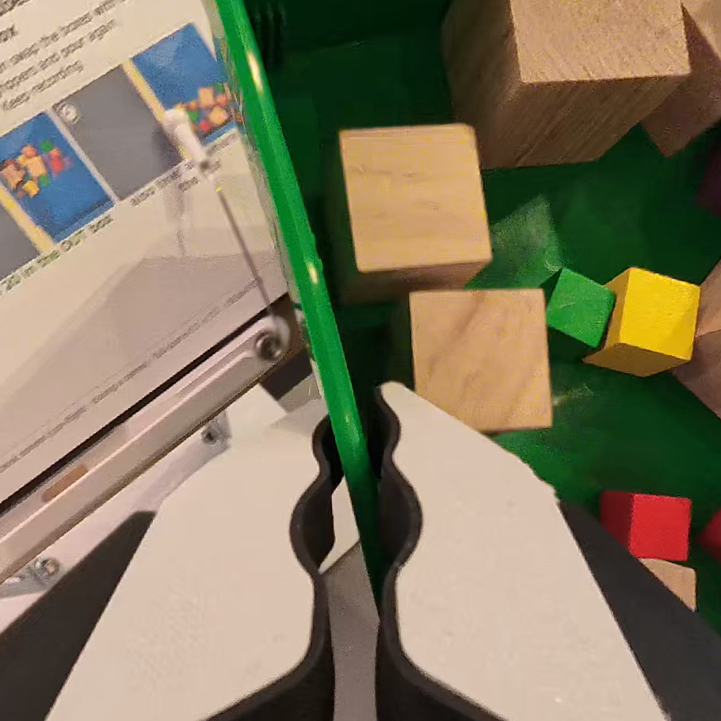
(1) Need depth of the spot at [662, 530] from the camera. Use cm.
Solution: I'd say 19.3cm.
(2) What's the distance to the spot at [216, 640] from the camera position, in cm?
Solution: Looks like 7.0cm.
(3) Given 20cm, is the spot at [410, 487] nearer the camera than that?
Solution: yes
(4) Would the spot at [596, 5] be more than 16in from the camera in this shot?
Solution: no
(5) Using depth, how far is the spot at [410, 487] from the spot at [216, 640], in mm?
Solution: My estimate is 38mm.
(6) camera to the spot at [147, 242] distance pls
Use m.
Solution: 0.255m or so.
